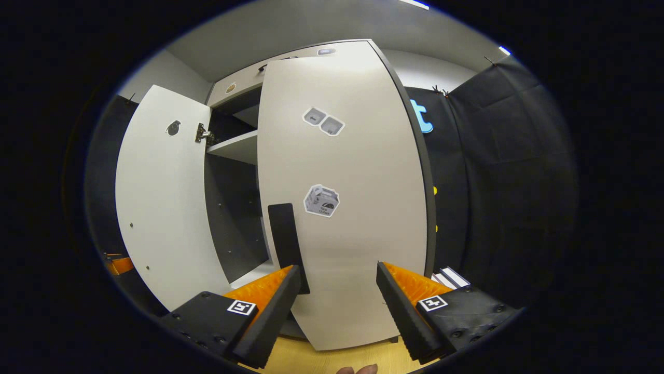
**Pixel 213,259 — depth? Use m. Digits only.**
0.307

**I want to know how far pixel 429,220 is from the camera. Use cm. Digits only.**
23.0

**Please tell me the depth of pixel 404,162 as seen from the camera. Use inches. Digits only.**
9.3

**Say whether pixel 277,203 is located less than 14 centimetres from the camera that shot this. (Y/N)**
N

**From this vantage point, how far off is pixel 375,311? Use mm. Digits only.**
233

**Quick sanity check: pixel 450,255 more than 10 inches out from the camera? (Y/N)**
Y

